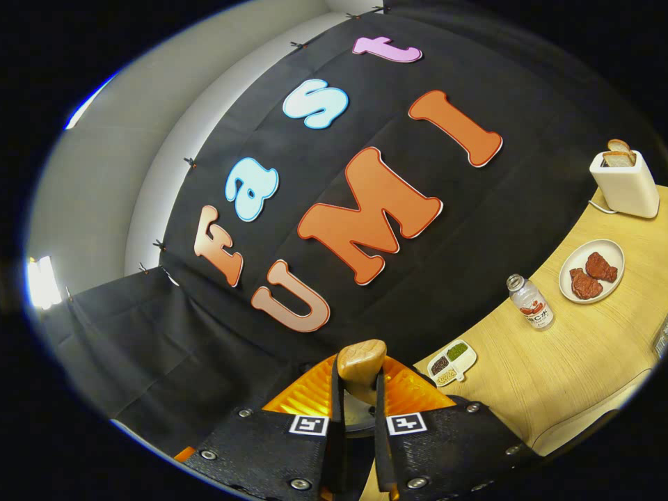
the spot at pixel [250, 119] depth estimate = 68.8 cm.
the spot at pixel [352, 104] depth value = 56.8 cm.
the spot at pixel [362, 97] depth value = 55.0 cm.
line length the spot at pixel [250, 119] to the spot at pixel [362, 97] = 44.1 cm.
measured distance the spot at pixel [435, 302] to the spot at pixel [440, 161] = 49.7 cm.
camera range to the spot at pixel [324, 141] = 62.7 cm.
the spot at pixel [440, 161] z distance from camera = 54.0 cm.
